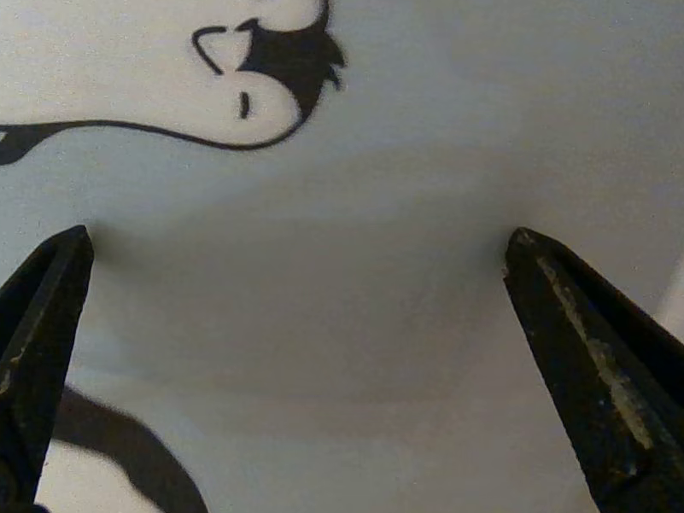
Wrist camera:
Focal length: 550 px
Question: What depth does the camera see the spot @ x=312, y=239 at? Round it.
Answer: It's roughly 0.13 m from the lens.

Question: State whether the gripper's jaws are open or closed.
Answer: open

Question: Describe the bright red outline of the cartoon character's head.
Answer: The outline of the cartoon character's head is black, not red.

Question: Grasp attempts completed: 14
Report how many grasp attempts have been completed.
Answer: 14 grasp attempts

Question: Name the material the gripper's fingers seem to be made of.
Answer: dark metal or hard plastic, with worn edges

